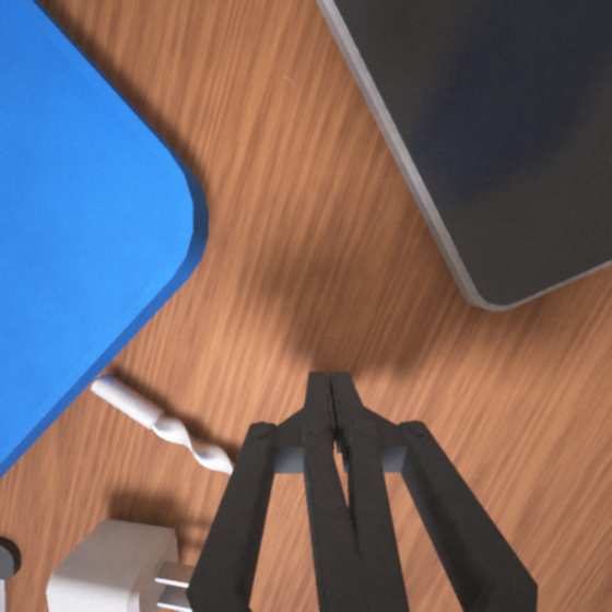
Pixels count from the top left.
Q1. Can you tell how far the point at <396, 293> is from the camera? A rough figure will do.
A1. Roughly 9 cm

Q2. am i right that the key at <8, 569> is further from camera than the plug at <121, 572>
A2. Yep

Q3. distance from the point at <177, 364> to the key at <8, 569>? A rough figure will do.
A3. Roughly 17 cm

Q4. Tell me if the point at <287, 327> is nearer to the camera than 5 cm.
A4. Nope

